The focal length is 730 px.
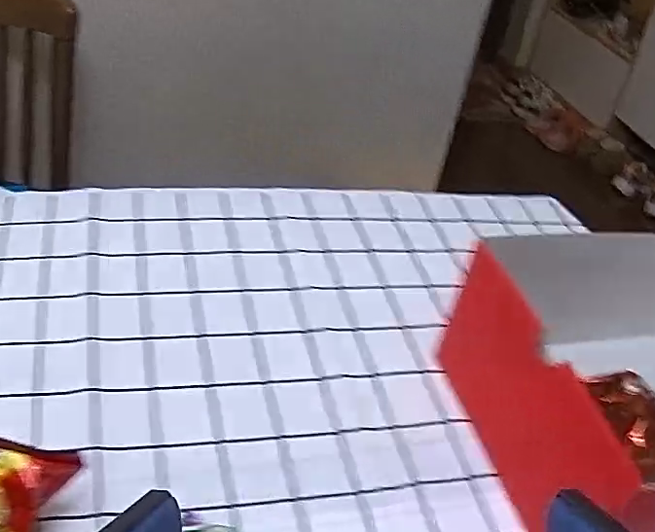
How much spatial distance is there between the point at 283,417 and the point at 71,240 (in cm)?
23.8

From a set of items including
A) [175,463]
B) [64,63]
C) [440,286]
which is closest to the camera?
[175,463]

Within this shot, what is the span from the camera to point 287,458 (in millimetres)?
435

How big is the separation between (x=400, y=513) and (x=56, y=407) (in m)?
0.224

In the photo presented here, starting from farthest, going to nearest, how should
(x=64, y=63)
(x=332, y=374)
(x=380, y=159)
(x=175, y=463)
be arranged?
(x=380, y=159)
(x=64, y=63)
(x=332, y=374)
(x=175, y=463)

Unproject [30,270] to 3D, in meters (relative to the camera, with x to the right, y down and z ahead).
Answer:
(-0.228, 0.001, 0.528)

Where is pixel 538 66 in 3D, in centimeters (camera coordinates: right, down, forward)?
(93.2, -90.7, 308.8)

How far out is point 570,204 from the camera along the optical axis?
2397 millimetres

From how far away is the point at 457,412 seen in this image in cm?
48.9

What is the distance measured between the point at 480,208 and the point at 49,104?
72.9 centimetres

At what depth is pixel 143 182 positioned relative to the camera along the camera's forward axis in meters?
1.372

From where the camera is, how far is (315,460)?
1.437ft

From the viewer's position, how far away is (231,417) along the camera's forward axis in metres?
0.454

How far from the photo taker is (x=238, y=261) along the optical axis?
58.2cm

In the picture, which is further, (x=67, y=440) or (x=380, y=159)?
(x=380, y=159)

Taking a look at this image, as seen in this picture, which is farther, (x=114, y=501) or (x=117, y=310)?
(x=117, y=310)

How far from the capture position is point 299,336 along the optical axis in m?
0.524

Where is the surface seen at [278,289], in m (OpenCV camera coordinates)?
(-0.037, 0.018, 0.561)

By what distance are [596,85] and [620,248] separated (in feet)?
8.219

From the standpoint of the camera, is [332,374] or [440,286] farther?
[440,286]

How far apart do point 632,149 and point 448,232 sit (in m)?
2.259

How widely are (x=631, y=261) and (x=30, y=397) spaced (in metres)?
0.444

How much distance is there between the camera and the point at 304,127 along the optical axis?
141.6 cm
